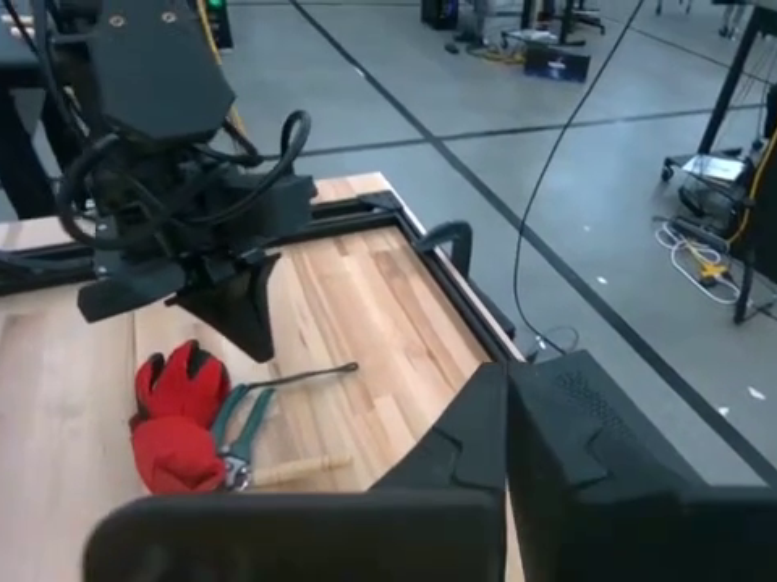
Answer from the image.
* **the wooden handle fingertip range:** 441 millimetres
